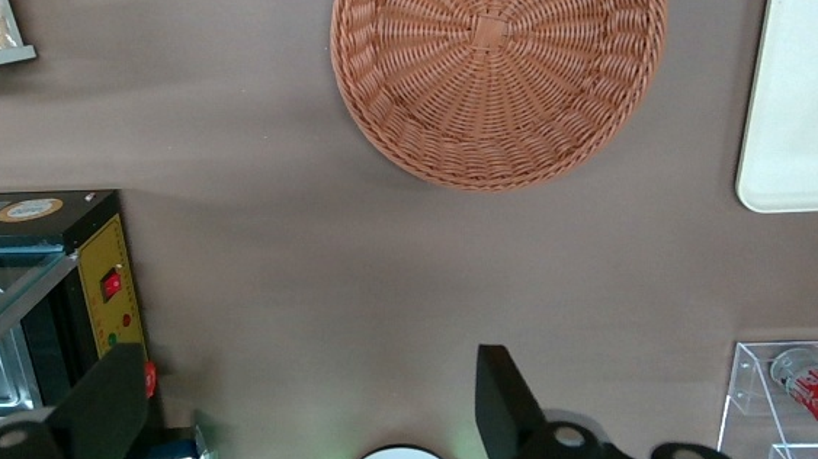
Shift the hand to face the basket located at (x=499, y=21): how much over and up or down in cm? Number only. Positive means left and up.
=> [-14.8, +13.2]
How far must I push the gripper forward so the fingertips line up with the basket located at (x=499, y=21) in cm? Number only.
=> 39.3
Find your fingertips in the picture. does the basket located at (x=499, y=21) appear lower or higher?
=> higher
